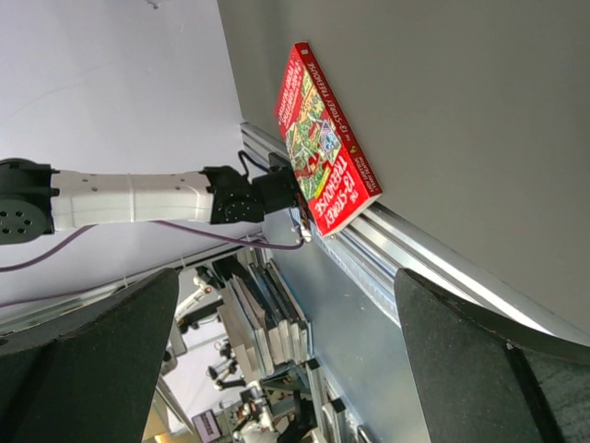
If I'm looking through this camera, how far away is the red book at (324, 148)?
Looks like 41.4 cm.

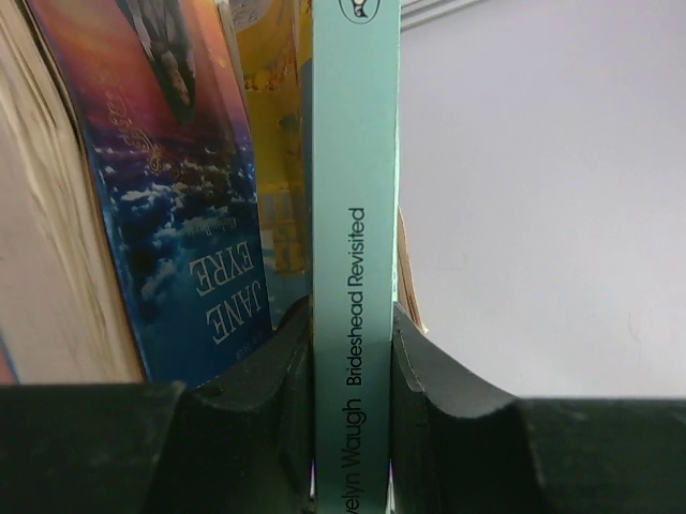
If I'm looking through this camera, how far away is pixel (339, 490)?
Looks like 11.0 cm.

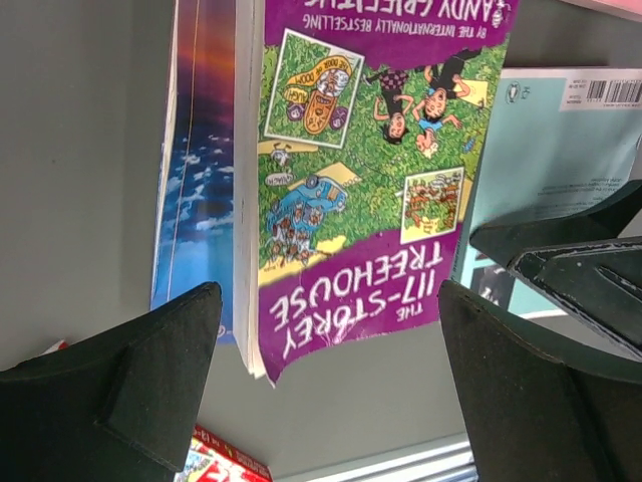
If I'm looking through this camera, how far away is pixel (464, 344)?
Looks like 12.0 cm.

